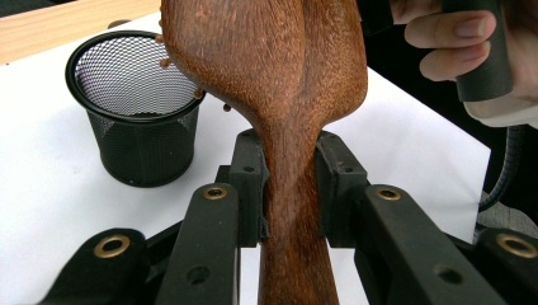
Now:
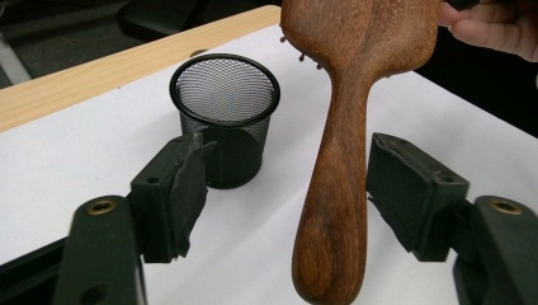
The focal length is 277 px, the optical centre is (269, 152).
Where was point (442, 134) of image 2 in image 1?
[376, 116]
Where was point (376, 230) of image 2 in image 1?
hidden
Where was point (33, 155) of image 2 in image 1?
out of view
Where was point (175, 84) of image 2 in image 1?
[74, 70]
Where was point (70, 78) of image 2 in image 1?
out of view
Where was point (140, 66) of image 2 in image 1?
[40, 37]
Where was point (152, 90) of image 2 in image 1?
[57, 70]
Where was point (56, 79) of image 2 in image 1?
out of view
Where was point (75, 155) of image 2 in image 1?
out of view
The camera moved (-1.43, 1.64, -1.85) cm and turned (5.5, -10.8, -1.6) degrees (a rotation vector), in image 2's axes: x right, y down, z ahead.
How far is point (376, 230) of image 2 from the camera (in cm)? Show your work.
Same point in image 1: hidden, so can't triangulate
Estimated depth ≈ 27.6 cm
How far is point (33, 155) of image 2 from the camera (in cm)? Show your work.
Same point in image 1: out of view, so can't triangulate
Estimated depth ≈ 27.2 cm
